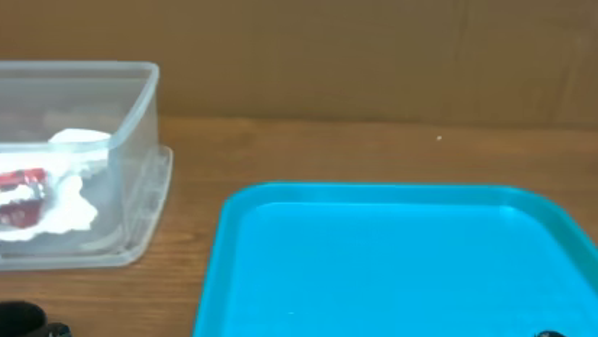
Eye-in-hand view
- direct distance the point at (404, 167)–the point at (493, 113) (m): 0.181
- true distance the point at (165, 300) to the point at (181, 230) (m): 0.083
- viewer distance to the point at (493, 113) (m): 0.607
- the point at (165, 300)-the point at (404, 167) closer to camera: point at (165, 300)
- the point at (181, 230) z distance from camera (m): 0.400
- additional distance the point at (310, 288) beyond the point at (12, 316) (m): 0.076
